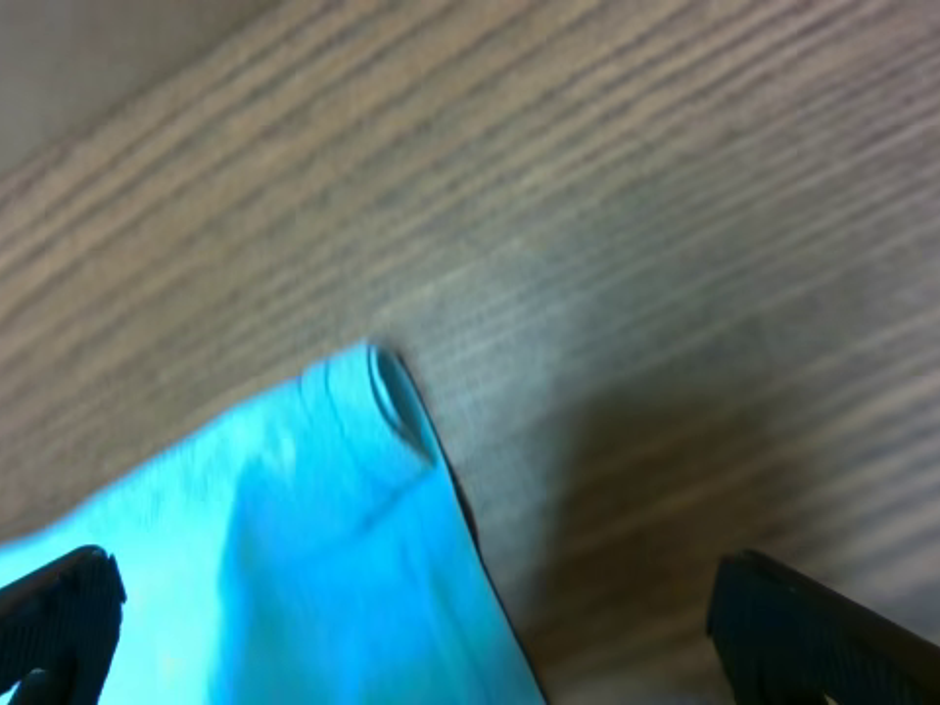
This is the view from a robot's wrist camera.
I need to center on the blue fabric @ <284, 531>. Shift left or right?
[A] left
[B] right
[A]
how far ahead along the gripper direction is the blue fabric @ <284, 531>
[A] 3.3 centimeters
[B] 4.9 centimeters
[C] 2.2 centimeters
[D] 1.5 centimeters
[A]
